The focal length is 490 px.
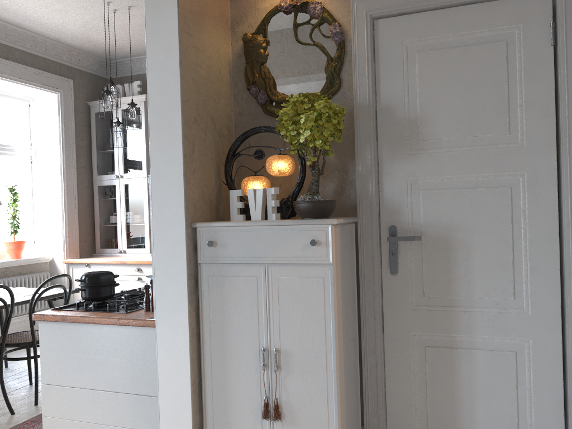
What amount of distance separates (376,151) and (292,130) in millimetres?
424

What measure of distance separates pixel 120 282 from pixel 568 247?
4689 millimetres

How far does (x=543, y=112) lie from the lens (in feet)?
6.76

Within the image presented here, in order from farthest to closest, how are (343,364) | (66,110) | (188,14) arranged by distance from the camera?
1. (66,110)
2. (188,14)
3. (343,364)

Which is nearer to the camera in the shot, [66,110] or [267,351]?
[267,351]

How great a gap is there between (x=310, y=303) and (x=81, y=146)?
198 inches

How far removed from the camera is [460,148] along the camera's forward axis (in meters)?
2.17

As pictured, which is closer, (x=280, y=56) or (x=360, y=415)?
(x=360, y=415)

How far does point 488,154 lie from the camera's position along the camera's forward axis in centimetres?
214

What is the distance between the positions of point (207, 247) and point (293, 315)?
0.48 m

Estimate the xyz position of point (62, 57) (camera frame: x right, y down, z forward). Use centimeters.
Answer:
(-285, -183, 577)

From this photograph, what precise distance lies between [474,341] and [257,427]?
1.01 meters

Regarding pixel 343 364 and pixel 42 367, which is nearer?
pixel 343 364

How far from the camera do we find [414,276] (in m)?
2.25

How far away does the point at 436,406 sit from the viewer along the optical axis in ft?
7.31

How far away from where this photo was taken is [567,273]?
2009 millimetres

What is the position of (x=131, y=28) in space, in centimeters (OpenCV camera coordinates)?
(-184, -195, 519)

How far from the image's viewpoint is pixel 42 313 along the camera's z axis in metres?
2.51

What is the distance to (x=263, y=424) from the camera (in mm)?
2083

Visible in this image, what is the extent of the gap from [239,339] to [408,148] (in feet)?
3.69

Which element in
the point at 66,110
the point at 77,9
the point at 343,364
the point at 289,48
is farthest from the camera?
the point at 66,110

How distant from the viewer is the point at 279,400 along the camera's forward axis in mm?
2056

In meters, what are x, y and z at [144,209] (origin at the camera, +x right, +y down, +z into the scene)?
(-1.93, -0.06, 5.86)
